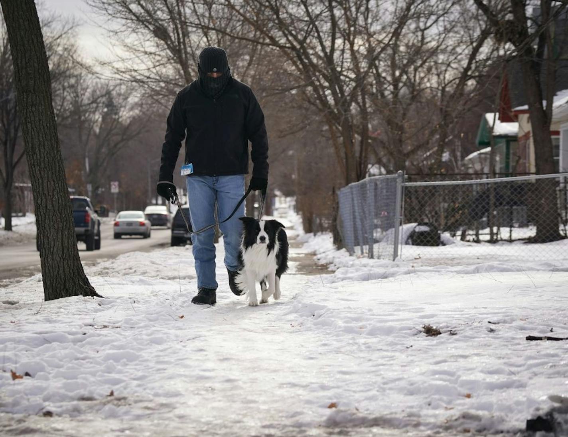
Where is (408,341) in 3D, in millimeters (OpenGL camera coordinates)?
(861, -853, -5129)

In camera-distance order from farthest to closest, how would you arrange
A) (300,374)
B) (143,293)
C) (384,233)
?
(384,233) > (143,293) > (300,374)

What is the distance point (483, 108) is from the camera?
51.8 m

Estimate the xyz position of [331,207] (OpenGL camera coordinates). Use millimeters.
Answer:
(1607, 370, -24938)

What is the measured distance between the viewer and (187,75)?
2044cm

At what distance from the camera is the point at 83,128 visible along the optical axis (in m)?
56.9

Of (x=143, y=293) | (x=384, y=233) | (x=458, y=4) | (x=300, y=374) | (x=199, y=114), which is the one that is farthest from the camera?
(x=458, y=4)

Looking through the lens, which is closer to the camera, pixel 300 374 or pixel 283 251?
pixel 300 374

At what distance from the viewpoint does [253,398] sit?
391cm

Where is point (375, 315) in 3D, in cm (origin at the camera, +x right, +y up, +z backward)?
(74, -79, -599)

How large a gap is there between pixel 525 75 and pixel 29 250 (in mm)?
15046

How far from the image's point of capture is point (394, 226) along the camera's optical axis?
486 inches

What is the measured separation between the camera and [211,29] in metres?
15.6

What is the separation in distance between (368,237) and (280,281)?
283 centimetres

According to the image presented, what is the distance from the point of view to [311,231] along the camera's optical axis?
36.0m

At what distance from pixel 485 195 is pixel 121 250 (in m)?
12.0

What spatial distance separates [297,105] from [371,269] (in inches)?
487

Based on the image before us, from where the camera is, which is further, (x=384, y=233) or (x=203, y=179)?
(x=384, y=233)

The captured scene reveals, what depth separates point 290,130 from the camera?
23.8 metres

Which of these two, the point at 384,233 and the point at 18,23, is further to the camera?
the point at 384,233

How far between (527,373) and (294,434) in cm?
149

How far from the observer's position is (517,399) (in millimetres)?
3650

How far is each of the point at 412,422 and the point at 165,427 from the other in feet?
3.84
